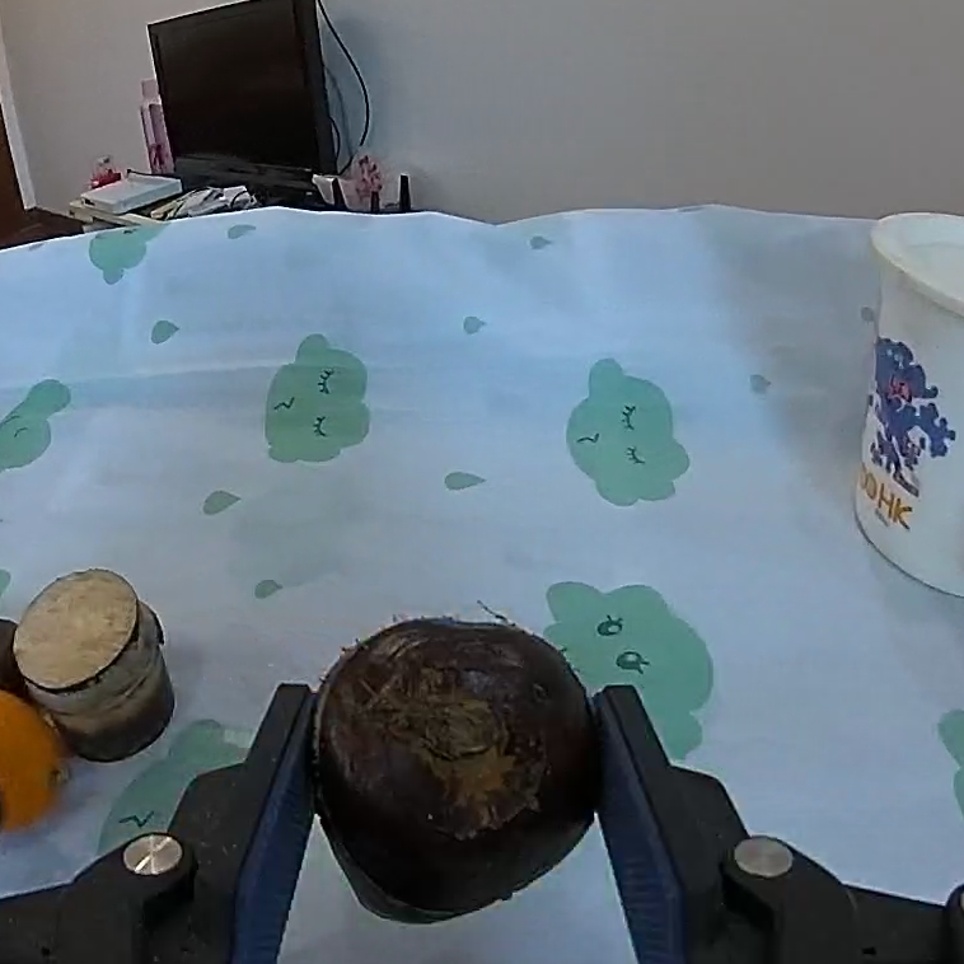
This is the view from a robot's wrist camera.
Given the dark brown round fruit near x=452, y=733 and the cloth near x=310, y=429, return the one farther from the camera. The cloth is the farther one.
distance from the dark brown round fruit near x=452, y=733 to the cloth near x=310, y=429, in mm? Looks like 217 millimetres.
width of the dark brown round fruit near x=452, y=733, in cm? 4.0 centimetres or so.
